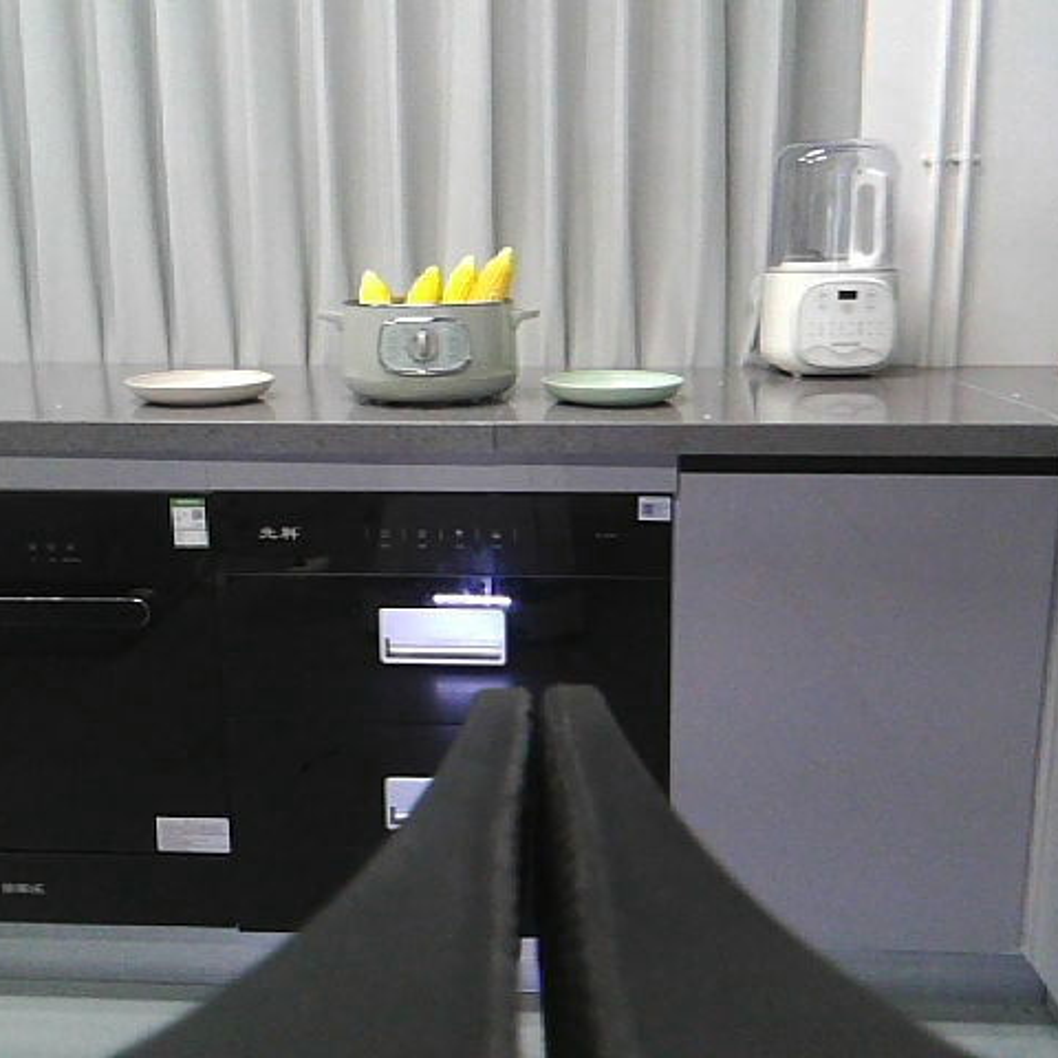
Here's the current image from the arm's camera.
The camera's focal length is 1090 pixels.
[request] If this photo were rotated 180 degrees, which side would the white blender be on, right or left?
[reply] left
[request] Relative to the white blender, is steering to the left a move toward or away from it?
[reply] away from
